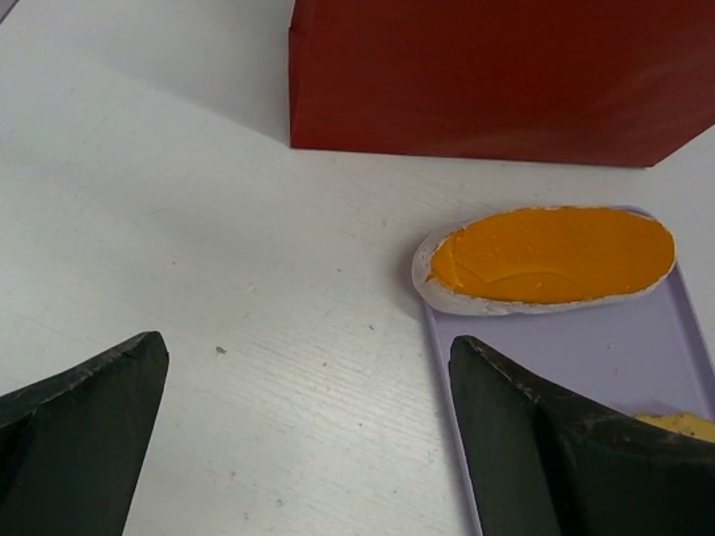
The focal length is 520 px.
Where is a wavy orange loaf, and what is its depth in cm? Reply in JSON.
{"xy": [526, 260], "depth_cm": 35.0}
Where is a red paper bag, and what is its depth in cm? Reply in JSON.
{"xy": [581, 64], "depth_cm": 31.1}
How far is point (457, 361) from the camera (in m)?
0.141
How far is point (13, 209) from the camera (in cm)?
34.8
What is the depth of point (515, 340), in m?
0.384
